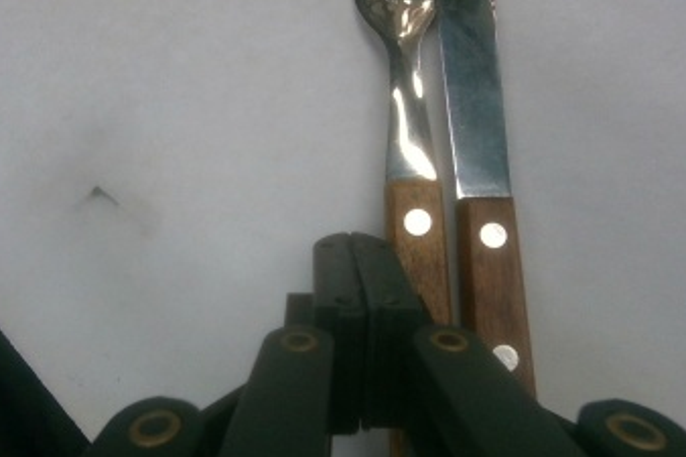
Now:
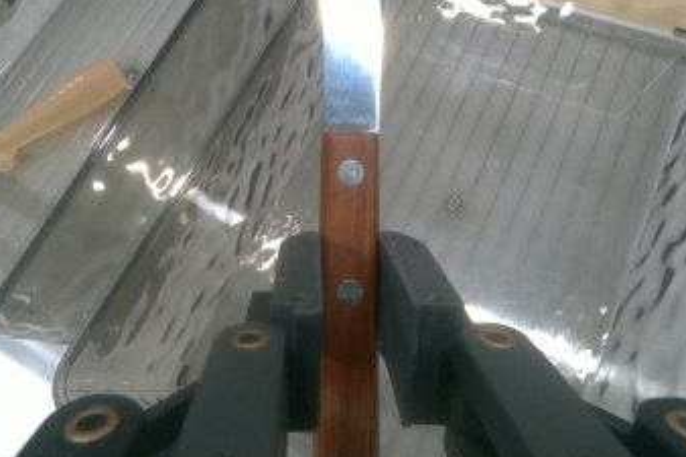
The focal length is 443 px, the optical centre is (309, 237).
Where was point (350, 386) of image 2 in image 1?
moved
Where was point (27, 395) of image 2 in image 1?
out of view
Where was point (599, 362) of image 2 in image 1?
out of view
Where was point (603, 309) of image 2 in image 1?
out of view
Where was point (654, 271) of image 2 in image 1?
out of view
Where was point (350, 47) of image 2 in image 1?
moved
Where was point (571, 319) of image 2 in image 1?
out of view
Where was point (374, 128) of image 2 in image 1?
moved
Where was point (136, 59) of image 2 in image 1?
out of view
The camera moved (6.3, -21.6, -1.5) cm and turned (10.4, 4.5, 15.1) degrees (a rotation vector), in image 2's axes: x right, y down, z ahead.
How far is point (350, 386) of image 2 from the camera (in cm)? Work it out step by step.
Same point in image 1: it moved, so can't triangulate
Depth ~ 8.8 cm
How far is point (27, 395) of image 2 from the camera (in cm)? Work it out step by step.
Same point in image 1: out of view, so can't triangulate
Depth ~ 19.4 cm
